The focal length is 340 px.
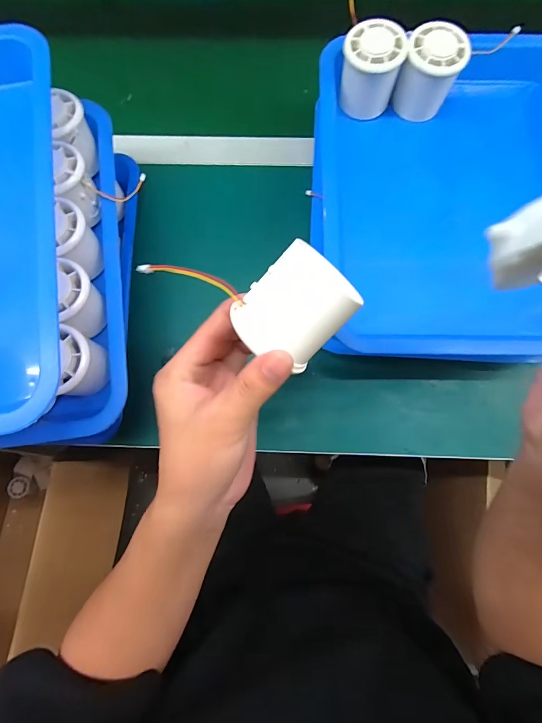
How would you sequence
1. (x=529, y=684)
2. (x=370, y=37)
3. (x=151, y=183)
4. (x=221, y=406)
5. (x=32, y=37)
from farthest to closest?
1. (x=151, y=183)
2. (x=370, y=37)
3. (x=32, y=37)
4. (x=529, y=684)
5. (x=221, y=406)

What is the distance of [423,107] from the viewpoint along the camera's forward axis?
0.343 metres

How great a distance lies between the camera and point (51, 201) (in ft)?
0.842

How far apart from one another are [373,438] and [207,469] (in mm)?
240

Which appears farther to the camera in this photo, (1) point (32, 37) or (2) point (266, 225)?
(2) point (266, 225)

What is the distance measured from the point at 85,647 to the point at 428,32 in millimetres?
593

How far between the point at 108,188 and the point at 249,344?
260mm

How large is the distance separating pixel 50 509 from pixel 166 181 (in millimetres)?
635

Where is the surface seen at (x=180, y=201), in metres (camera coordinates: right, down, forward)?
(-0.112, -0.200, 0.428)

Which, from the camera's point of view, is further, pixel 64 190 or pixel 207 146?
pixel 207 146

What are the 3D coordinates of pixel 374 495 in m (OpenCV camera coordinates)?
(0.161, 0.209, 0.534)

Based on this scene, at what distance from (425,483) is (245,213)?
511 millimetres

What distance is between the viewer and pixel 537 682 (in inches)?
9.23

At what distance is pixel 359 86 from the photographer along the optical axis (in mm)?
330

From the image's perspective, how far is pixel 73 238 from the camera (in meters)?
0.290

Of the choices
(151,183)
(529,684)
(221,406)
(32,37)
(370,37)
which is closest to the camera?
(221,406)

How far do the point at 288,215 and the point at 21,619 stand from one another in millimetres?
815

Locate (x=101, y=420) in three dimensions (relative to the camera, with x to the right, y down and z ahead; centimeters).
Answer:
(-14.3, 5.0, 29.0)

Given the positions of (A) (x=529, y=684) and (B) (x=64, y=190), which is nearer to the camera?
(A) (x=529, y=684)

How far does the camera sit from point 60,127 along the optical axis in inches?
12.12

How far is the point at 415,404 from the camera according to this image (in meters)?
0.377

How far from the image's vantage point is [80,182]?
30.7 centimetres

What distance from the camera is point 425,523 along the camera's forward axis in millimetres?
591
